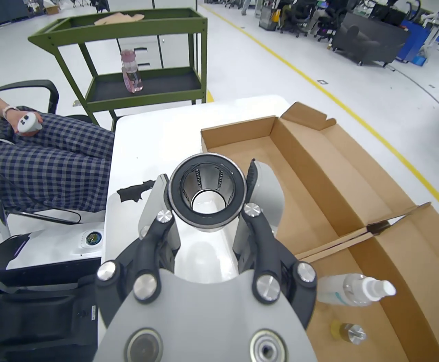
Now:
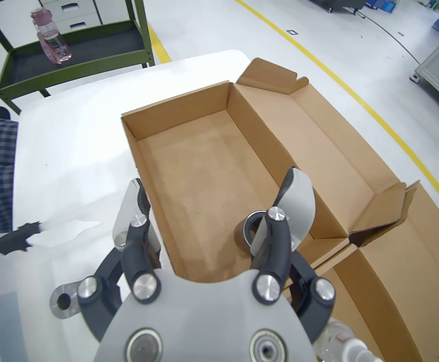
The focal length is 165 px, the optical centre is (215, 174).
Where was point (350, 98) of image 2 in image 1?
[378, 142]
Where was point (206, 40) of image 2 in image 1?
[245, 85]
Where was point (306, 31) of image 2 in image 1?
[336, 81]
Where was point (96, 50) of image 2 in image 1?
[163, 86]
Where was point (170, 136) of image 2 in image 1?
[227, 149]
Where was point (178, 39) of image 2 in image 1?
[222, 83]
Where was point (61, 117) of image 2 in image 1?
[149, 128]
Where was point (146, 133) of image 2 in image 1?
[214, 144]
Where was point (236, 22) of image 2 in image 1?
[272, 72]
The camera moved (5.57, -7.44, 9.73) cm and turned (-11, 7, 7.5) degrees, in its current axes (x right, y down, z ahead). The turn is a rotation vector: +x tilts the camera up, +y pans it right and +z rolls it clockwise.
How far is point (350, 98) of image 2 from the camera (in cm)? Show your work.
In image 1: (378, 142)
Lens distortion: too large to triangulate
Depth by eye ≈ 127.2 cm
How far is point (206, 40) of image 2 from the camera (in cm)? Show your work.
In image 1: (245, 85)
Lens distortion: too large to triangulate
Depth by eye ≈ 151.0 cm
